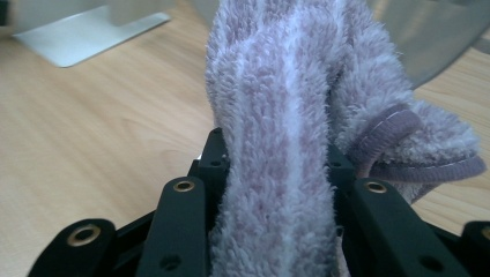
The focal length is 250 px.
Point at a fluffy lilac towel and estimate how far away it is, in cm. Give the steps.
Pixel: (305, 75)
Edges: (226, 139), (470, 132)
Size in pixels = sqrt((470 - 226)^2 + (139 - 132)^2) = 244 px
True size ≈ 8.6 cm
Distance from the camera = focal length * true size / size in pixels = 250 * 8.6 / 244 = 8.8 cm
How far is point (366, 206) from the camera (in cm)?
6.4
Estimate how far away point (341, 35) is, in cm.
9.7
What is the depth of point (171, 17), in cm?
30.4
